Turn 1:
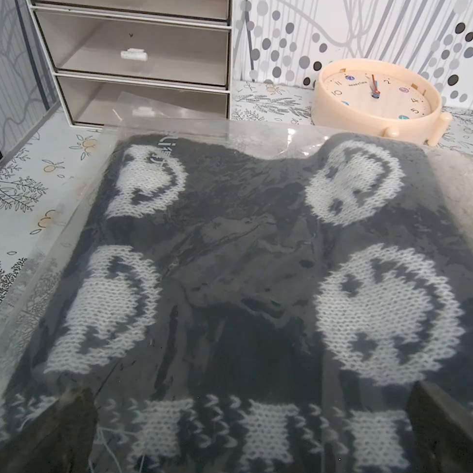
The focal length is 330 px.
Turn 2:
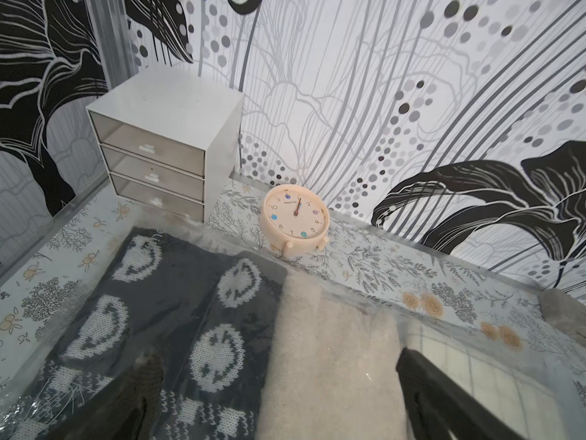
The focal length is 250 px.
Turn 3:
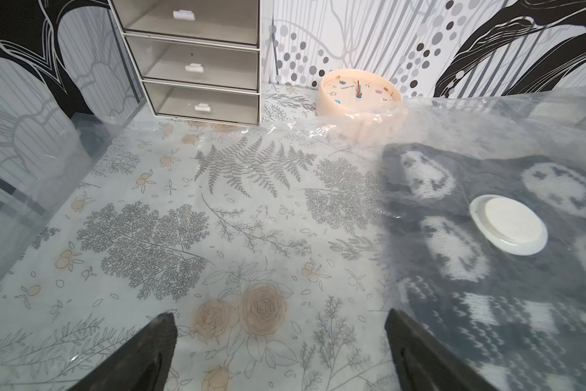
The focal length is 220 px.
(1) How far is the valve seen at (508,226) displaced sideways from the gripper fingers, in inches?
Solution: right 9.7
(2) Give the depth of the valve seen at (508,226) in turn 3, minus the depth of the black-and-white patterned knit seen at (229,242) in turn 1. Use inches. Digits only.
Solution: 2.2
